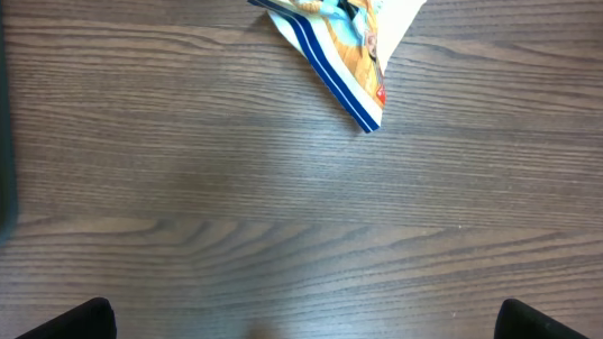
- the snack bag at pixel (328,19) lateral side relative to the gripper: right
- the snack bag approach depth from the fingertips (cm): 20
